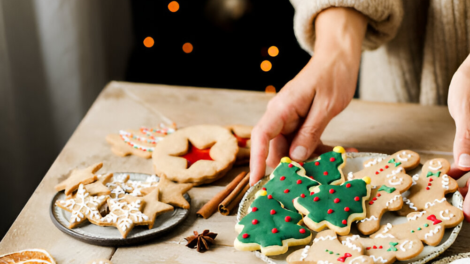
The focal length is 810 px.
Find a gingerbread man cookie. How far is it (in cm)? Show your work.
Position in the image: (334, 255)
Opposite edges: (290, 253), (372, 260)
Size in pixels = √((372 - 290)² + (260 - 253)²) = 82 px
Physical size ≈ 7.8 cm
Distance from the camera = focal length × physical size / size in pixels = 810 × 7.8 / 82 = 77.0 cm
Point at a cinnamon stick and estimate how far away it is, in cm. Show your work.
Position in the image: (220, 197)
Opposite edges: (200, 216), (246, 171)
Size in pixels = √((246 - 200)² + (216 - 171)²) = 64 px
Physical size ≈ 7.0 cm
Distance from the camera = focal length × physical size / size in pixels = 810 × 7.0 / 64 = 88.6 cm
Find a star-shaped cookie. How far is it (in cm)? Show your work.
Position in the image: (79, 178)
Opposite edges: (57, 191), (102, 163)
Size in pixels = √((102 - 57)² + (191 - 163)²) = 53 px
Physical size ≈ 5.8 cm
Distance from the camera = focal length × physical size / size in pixels = 810 × 5.8 / 53 = 88.6 cm
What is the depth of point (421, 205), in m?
0.838
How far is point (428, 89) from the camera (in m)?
1.163
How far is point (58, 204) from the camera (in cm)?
84.3
